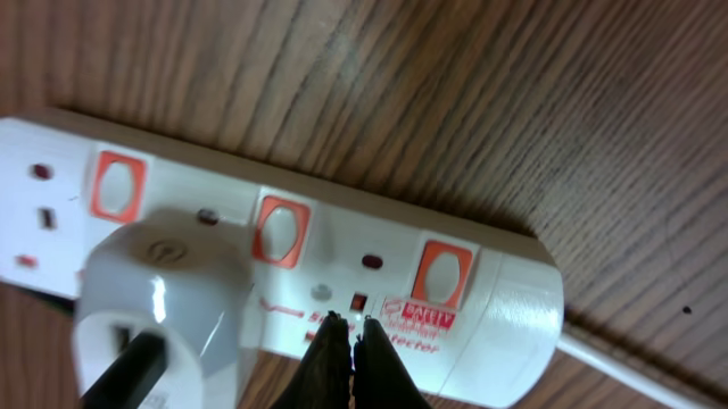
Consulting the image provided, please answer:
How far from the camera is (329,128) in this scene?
0.411 ft

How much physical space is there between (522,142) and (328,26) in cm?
7.2

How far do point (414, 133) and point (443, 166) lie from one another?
1.5 cm

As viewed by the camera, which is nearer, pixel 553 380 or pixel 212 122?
pixel 212 122

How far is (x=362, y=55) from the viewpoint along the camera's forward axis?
0.114 m

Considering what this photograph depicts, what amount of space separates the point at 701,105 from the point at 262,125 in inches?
5.48

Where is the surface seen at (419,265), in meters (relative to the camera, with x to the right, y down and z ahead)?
(0.019, 0.020, 0.119)

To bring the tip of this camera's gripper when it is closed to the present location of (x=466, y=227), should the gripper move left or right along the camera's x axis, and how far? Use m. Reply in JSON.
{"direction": "right", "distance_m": 0.037}

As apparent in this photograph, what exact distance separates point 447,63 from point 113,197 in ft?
0.371

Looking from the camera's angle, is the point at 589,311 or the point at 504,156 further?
the point at 589,311

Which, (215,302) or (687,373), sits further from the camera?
(687,373)

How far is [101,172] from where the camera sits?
115mm

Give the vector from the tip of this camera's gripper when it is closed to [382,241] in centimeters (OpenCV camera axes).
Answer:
(0.7, -2.3, 2.4)

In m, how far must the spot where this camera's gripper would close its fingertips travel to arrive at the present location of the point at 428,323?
0.038

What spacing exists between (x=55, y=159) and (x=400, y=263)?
0.372ft

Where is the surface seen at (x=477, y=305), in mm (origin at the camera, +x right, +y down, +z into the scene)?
(38, 33, 120)

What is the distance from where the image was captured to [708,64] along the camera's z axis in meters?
0.107

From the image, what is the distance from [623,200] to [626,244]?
0.73 inches

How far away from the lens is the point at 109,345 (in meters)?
0.095

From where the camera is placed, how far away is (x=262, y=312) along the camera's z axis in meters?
0.129

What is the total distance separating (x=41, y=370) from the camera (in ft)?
0.646

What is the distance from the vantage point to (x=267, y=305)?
0.129m

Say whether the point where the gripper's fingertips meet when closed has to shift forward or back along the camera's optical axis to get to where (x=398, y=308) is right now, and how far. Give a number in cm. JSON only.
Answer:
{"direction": "forward", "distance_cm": 2.8}

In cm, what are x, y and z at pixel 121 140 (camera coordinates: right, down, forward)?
(-7.8, -2.0, 11.9)

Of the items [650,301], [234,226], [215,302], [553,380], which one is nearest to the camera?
[215,302]

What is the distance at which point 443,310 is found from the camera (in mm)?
121

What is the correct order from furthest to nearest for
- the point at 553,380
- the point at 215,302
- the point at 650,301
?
the point at 553,380 → the point at 650,301 → the point at 215,302
